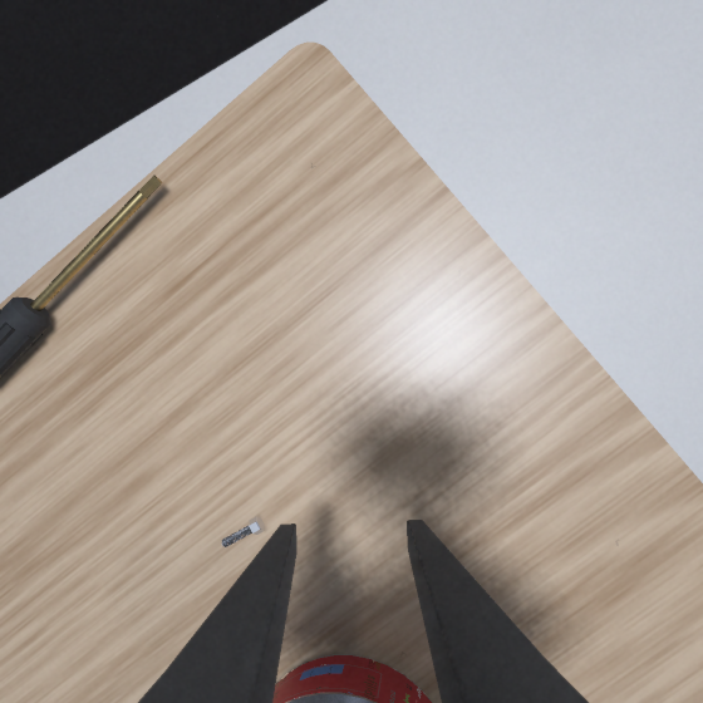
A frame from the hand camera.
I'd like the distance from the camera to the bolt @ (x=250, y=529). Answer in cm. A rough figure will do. Estimated at 22 cm.
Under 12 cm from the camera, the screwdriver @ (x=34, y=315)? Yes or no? No
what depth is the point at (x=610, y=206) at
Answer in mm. Looks like 209 mm.
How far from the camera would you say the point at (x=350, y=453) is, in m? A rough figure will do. The depth is 0.22 m.
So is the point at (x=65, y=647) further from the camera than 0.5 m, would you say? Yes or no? No
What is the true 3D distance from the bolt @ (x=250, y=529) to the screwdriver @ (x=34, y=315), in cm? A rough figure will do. I'd say 14 cm.
